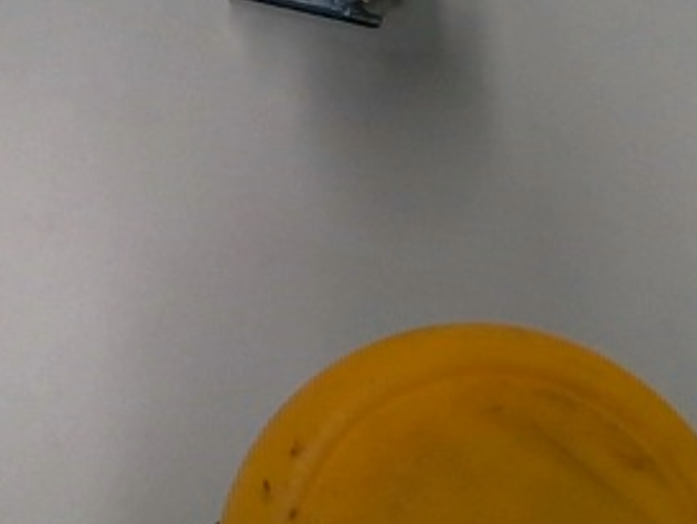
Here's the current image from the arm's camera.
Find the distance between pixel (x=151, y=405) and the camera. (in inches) 6.8 in
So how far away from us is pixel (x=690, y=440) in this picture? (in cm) 7.6 cm
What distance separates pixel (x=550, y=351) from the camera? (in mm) 76 mm
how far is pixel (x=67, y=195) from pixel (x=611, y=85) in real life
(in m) 0.111 m
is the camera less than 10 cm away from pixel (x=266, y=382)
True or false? false
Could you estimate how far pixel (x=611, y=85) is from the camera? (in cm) 21.2 cm
